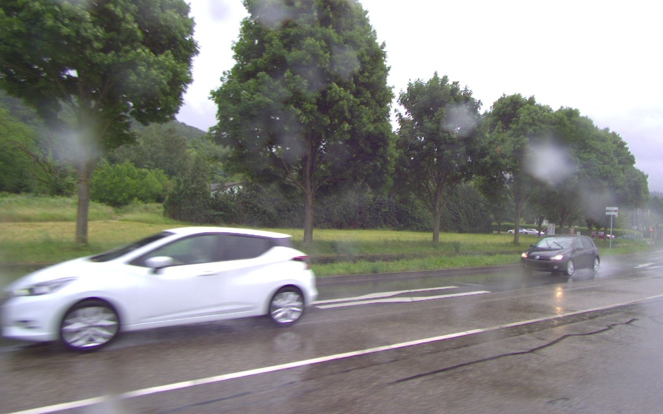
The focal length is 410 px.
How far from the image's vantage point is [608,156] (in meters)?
34.4

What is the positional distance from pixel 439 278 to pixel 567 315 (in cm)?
771

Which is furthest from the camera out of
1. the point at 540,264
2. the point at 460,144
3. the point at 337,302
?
the point at 460,144

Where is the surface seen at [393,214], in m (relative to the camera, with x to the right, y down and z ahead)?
(10.12, 1.13, 66.36)

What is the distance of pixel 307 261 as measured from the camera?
6428 mm

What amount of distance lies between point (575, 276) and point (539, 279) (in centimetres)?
131

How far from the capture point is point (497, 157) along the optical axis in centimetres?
2324

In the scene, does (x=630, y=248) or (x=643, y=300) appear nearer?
(x=643, y=300)

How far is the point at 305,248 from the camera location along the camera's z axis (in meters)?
6.36

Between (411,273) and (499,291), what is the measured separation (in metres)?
3.81

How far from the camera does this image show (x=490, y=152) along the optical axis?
2292cm

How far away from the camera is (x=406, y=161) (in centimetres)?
2255

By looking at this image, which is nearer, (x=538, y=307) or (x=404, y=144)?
(x=538, y=307)

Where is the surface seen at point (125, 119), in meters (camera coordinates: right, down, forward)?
(-7.72, -3.15, 15.78)

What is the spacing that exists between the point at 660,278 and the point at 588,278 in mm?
3126

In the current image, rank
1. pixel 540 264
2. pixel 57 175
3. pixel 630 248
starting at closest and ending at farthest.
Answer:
pixel 540 264 < pixel 630 248 < pixel 57 175

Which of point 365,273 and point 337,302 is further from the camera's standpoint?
point 365,273

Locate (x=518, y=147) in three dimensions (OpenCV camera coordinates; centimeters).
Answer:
(1309, -402, 2817)

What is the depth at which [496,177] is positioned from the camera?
29.5 m

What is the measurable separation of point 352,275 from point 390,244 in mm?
16500

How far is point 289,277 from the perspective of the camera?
6.18 m

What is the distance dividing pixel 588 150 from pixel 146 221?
38793mm

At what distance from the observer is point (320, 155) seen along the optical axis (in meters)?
20.3
